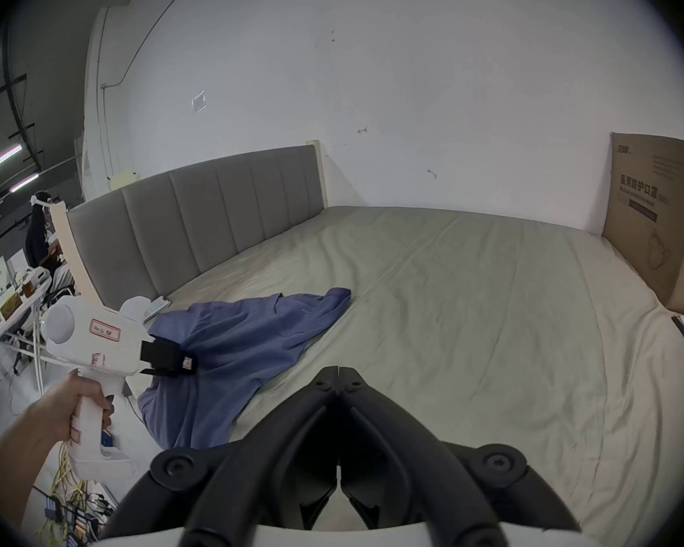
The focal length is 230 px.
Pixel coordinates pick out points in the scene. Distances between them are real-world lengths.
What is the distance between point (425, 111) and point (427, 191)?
14.96 inches

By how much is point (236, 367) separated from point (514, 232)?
0.91m

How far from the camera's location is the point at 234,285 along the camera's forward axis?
57.5cm

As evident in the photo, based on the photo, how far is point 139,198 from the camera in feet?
1.47

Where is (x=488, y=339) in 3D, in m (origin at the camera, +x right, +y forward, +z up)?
(0.235, 0.317, -0.106)

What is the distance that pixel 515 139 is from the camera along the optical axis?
2.275ft

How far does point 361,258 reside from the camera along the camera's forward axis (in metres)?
0.62

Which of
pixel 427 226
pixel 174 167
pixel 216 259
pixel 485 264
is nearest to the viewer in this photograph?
pixel 485 264

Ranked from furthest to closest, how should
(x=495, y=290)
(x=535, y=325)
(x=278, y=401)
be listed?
(x=495, y=290) → (x=535, y=325) → (x=278, y=401)

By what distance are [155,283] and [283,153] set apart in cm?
72.9

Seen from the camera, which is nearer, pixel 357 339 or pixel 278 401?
pixel 278 401

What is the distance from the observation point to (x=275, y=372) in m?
0.32

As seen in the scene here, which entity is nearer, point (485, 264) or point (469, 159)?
point (485, 264)

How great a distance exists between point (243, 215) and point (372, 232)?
0.47m

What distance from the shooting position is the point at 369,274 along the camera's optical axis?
539 millimetres

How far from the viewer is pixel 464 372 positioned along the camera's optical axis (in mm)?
277

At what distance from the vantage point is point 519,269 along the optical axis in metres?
0.47

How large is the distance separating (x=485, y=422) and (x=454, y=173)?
99.9 centimetres

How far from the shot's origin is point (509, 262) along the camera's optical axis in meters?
0.51

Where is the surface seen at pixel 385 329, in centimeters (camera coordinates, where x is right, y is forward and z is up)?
(7.3, 37.8, -9.3)

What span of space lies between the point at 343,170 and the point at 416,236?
2.135 feet

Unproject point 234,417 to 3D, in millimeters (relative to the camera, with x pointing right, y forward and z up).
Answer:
(-140, 246, -190)

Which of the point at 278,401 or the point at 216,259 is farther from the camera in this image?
the point at 216,259
